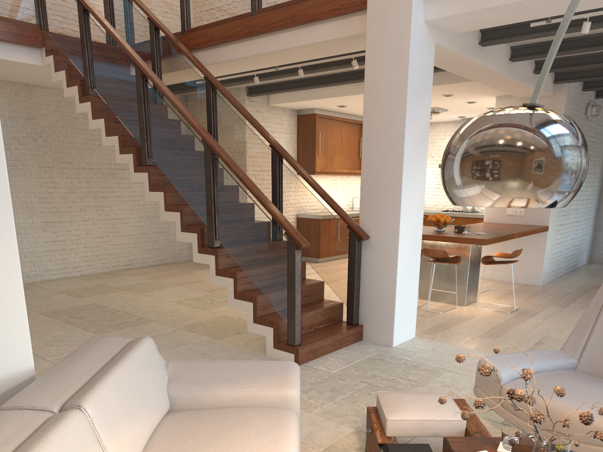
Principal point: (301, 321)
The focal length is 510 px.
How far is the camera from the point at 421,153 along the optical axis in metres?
4.72

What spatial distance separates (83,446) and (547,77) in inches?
302

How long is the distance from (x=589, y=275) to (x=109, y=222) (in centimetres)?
829

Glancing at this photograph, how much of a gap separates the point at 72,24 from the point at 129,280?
3.60 metres

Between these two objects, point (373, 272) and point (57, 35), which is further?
point (57, 35)

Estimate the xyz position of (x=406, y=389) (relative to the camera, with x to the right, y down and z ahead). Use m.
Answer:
(0.81, 0.53, 3.95)

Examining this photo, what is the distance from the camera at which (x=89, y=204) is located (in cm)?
841

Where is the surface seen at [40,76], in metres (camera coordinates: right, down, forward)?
(-3.47, -3.27, 6.83)

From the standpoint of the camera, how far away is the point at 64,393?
202 cm

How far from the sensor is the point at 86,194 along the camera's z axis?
835cm

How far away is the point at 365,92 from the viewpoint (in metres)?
4.62

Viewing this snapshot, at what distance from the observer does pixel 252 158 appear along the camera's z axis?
220 inches

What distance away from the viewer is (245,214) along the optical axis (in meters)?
4.56

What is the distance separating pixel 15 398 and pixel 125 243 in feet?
24.7

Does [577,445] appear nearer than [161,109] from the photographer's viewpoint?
Yes

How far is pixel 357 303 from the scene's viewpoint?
200 inches

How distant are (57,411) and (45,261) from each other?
6.98 metres

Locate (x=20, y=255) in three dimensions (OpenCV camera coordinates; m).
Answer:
(-4.23, -0.99, 7.73)

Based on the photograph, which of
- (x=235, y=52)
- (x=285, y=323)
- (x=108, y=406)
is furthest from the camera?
(x=235, y=52)

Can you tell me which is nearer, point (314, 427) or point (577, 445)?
point (577, 445)

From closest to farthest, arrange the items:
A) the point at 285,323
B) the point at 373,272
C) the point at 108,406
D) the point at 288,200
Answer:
the point at 108,406, the point at 285,323, the point at 373,272, the point at 288,200

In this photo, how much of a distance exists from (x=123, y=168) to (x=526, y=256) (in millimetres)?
6774

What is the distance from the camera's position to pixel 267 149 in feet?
17.8
